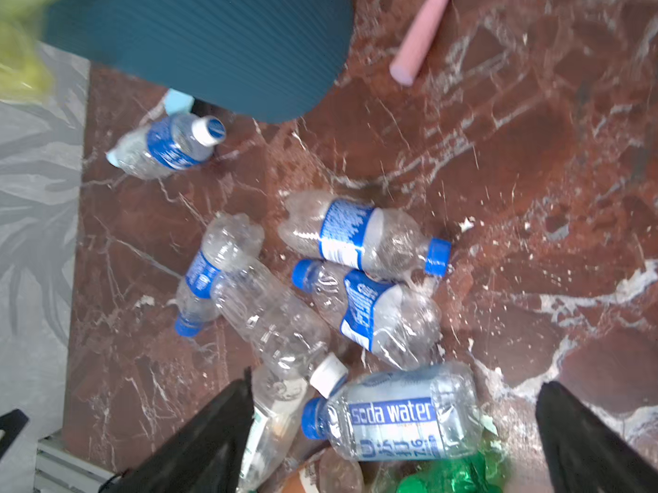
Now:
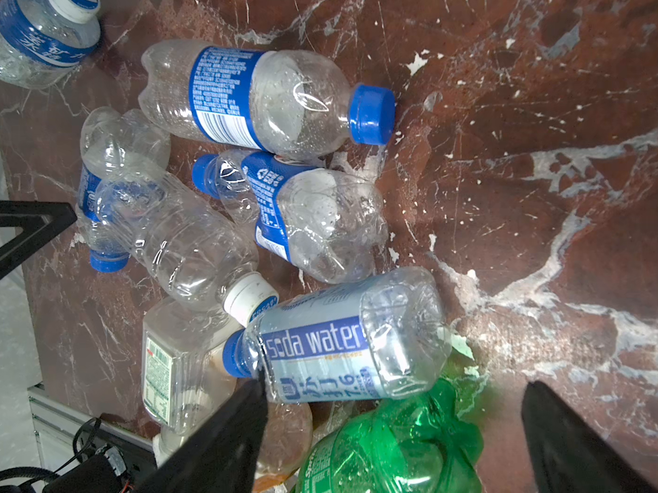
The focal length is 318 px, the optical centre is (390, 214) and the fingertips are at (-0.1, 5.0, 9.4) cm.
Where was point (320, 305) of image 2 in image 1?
[398, 386]
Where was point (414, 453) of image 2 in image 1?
out of view
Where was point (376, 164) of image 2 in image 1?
[432, 284]
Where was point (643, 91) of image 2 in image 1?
[605, 270]
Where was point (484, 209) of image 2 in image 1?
[508, 327]
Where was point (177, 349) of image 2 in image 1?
[271, 411]
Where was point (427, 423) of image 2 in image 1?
[469, 480]
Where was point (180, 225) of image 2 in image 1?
[285, 313]
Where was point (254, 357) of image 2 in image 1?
[335, 421]
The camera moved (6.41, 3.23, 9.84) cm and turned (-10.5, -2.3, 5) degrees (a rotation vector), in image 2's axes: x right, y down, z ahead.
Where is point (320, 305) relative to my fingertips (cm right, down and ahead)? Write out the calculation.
In image 1: (398, 386)
Lens distortion: small
Without the rotation = (398, 386) rotated by (10.5, 2.3, -5) degrees = (421, 315)
Disparity in x = 421 - 320 = 101 px
Pixels from centre = 421 - 390 = 31 px
Depth = (focal length × move right - pixels from centre × move ahead) / disparity = (318 × 6.41 - 31 × 9.84) / 101 = (2038.38 - 305.04) / 101 = 1733.34 / 101 = 17.2 cm
Right of the camera ≈ -3.8 cm
Down from the camera ≈ 4.6 cm
From the fingertips = (right, down, depth) - fingertips = (-3.8, 4.6, 17.2) - (-0.1, 5.0, 9.4) = (-3.7, -0.4, 7.8) cm
Between the fingers? no
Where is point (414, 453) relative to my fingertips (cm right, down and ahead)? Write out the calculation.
In image 1: out of view, so can't triangulate
Estimated depth ≈ 15.4 cm
Right of the camera ≈ 1.2 cm
Down from the camera ≈ 10.9 cm
From the fingertips = (right, down, depth) - fingertips = (1.2, 10.9, 15.4) - (-0.1, 5.0, 9.4) = (1.3, 5.9, 6.0) cm
Between the fingers? no
